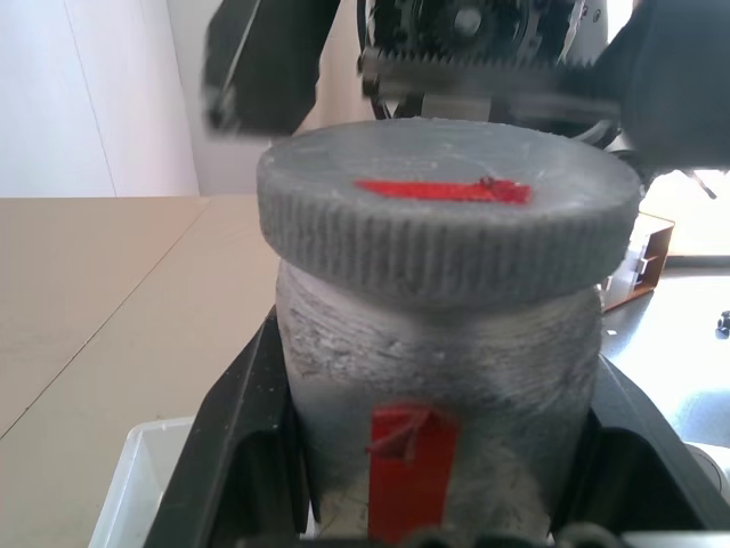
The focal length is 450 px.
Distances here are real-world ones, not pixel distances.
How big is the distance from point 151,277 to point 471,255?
0.500 m

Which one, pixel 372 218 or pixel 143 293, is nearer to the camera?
pixel 372 218

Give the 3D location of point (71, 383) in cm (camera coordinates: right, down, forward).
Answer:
(-22.7, 8.2, 33.4)

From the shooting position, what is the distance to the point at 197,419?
0.062 m

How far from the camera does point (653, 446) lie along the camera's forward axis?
0.058 m

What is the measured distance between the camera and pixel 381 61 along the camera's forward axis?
0.111 meters

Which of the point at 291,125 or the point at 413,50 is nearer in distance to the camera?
the point at 291,125

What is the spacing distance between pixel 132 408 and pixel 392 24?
30.6 cm

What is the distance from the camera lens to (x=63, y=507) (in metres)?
0.240

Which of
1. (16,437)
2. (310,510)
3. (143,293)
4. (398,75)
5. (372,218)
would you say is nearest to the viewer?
(372,218)

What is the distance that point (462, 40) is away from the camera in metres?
0.109

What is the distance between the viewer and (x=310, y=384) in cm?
6.0

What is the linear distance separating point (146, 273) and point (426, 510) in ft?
1.662

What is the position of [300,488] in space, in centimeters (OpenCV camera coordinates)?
(-1.0, 3.2, 6.6)

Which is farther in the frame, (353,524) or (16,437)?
(16,437)

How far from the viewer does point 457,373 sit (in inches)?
2.13

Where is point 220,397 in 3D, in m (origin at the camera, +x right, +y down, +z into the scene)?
(-0.021, 0.018, 0.065)

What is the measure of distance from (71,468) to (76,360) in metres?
0.120

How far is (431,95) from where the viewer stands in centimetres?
11.2

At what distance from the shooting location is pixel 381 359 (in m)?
0.055

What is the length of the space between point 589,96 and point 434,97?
0.118 feet

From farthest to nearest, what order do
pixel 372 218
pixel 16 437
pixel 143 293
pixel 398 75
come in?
pixel 143 293 > pixel 16 437 > pixel 398 75 > pixel 372 218
